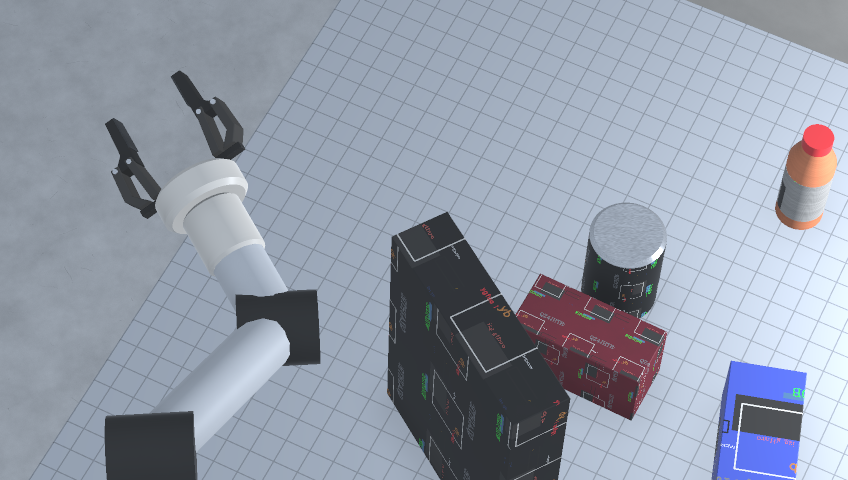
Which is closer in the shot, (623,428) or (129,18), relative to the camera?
(623,428)

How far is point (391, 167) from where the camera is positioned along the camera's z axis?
101.81 inches

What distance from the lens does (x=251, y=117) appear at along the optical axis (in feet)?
12.20

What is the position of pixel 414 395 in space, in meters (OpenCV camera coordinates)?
(-0.009, 0.144, 2.355)

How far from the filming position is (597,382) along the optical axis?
2410mm

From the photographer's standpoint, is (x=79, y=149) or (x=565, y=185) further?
(x=79, y=149)

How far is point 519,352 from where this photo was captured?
2149 mm

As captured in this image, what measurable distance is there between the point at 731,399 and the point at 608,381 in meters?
0.12

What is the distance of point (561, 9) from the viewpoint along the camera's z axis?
2701 millimetres

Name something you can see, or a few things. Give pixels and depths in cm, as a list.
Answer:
- can [625,257]: 240.4 cm
- box [593,345]: 239.3 cm

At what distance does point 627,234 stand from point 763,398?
20.1 cm

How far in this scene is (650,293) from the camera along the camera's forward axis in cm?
246.3

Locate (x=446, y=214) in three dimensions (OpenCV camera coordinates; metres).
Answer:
(0.020, -0.022, 2.222)

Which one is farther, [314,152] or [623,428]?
[314,152]

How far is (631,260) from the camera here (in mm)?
2403

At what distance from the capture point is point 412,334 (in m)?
2.28

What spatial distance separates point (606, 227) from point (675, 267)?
0.452 feet

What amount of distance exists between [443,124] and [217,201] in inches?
21.12
